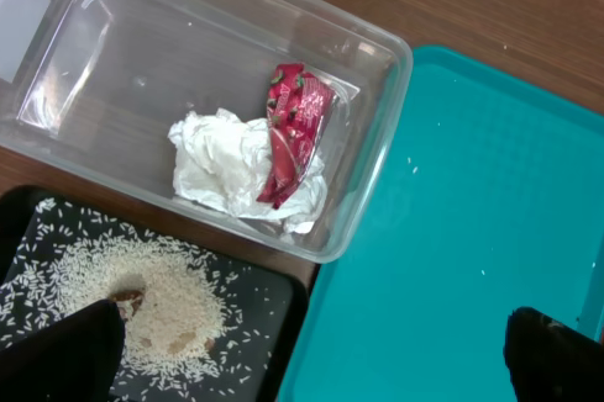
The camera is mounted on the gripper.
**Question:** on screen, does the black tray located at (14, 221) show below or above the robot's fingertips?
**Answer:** In the image, the black tray located at (14, 221) is above the robot's fingertips.

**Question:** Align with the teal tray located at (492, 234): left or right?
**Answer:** Pretty sure it's right.

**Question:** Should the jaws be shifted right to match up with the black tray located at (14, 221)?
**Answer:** No.

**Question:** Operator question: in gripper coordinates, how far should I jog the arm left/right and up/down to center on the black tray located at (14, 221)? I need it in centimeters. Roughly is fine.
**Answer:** In gripper coordinates, pointing the fingers straight at the black tray located at (14, 221) calls for a shift of 27 centimeters to the left and 11 centimeters down.

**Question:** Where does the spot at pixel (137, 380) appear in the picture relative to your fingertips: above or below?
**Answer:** The spot at pixel (137, 380) appears below the fingertips in the picture.

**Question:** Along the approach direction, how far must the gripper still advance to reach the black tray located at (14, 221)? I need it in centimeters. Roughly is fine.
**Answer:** The black tray located at (14, 221) is 23 centimeters ahead.

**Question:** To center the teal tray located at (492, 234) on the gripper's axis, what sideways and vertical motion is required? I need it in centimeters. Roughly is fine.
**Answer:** The in-plane displacement from the gripper axis to the teal tray located at (492, 234) amounts to 18 centimeters to the right and 16 centimeters down.

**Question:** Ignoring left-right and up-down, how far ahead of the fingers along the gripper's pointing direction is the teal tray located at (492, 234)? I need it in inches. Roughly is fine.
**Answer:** 11 inches along the approach axis.

